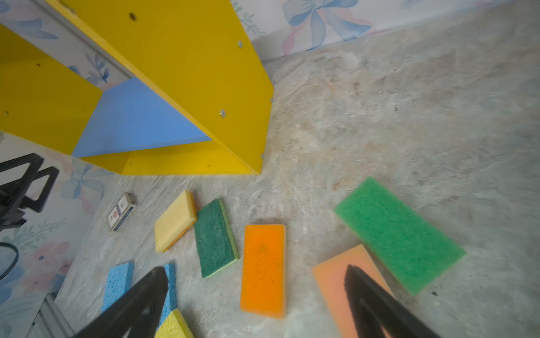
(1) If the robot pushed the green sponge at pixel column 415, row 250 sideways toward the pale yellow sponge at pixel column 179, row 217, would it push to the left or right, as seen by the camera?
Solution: Left.
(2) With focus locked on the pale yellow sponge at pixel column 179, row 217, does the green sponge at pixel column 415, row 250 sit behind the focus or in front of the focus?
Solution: In front of the focus.
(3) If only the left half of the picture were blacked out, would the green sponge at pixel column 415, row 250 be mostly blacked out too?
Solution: No.
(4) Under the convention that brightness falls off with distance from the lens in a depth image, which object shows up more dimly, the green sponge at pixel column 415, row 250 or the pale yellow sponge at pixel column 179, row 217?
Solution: The pale yellow sponge.
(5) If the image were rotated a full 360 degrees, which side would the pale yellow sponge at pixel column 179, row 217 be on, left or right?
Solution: Left.
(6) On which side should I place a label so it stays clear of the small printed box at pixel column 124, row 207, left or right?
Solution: Right.
